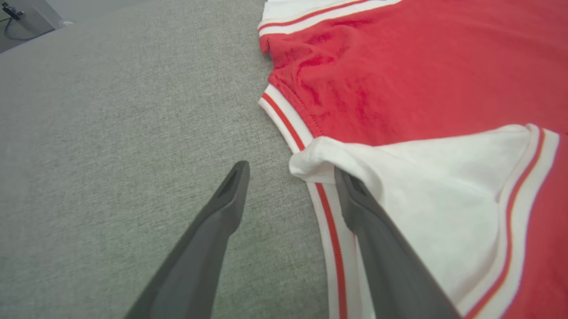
Could you estimate how far the point at (140, 260) is from the camera? Say it as you would aloud.
=> four inches
Which one is farther, camera-wise: the point at (411, 212) or the point at (243, 107)?
=> the point at (243, 107)
What's nearer the camera in this picture, the point at (124, 174) or the point at (257, 279)?
=> the point at (257, 279)
The point at (353, 307) is how far from the point at (124, 174)? Say it as you would aloud.
=> five inches
What's the range from the camera to the point at (358, 46)? Say it as you would aloud.
=> six inches
Along the viewing direction, how far away is the point at (353, 307)? Say it as you would aloud.
=> four inches
What is the direct line distance between the point at (257, 279) and the point at (243, 107)? Say it as you would aloud.
=> four inches
Please give distance of the point at (411, 212) from the point at (358, 46). Say it as you would aloud.
=> four inches
